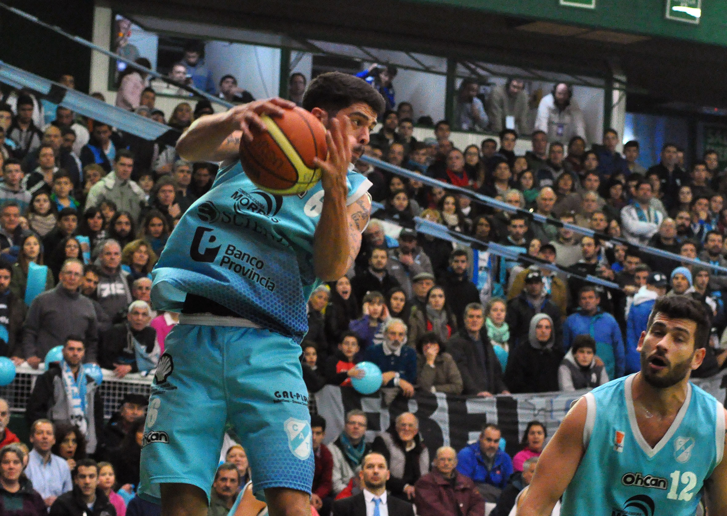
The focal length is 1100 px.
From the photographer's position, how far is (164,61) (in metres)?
18.6

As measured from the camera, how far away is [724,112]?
24.9 m

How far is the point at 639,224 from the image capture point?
1625cm

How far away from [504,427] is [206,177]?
16.5 ft

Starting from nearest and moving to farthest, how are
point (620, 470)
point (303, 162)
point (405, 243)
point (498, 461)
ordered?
point (303, 162)
point (620, 470)
point (498, 461)
point (405, 243)

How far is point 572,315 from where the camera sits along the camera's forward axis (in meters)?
13.2

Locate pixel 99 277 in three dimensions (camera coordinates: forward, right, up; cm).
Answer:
(1117, -268, -20)

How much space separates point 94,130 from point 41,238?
10.2 ft

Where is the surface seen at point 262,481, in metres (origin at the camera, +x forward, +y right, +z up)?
(3.84, -0.35, -0.78)

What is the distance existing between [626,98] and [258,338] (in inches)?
785

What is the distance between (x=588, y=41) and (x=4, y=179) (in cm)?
1268

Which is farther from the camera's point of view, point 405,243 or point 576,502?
point 405,243

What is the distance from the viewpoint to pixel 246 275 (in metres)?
3.96

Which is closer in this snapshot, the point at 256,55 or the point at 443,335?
the point at 443,335

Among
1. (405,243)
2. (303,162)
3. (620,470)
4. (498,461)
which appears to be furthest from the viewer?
(405,243)

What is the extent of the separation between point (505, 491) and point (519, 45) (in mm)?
12763

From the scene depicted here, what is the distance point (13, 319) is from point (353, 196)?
7.16 metres

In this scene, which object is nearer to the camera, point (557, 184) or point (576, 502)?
point (576, 502)

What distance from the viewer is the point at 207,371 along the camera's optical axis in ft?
12.8

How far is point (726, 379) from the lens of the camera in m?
12.1

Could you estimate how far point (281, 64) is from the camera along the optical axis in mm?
19641

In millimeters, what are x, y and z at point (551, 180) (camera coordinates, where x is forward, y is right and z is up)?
(17391, 2976, 1224)

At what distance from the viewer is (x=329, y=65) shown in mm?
20109
